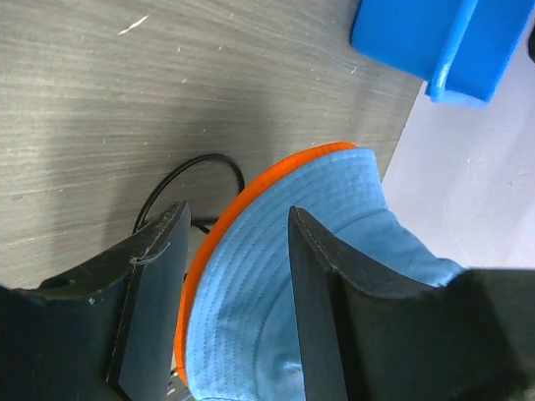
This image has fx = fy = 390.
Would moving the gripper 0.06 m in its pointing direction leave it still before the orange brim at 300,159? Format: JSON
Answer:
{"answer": true}
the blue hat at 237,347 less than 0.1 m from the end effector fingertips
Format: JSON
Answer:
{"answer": false}
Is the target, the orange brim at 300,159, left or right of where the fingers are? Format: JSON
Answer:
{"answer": "right"}
